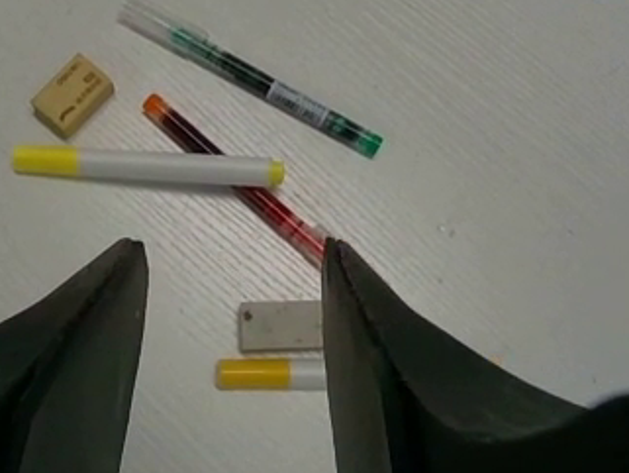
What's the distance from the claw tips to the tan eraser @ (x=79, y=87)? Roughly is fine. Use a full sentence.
The tan eraser @ (x=79, y=87) sits 0.23 m from the gripper's fingertips.
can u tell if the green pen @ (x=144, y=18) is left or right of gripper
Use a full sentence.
In this image, the green pen @ (x=144, y=18) sits on the gripper's left.
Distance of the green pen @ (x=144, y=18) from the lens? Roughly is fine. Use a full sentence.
Measured from the camera, the green pen @ (x=144, y=18) is 0.37 m away.
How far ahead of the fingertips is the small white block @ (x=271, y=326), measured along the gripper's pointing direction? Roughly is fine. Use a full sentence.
The fingertips would come level with the small white block @ (x=271, y=326) after a forward move of 0.08 m.
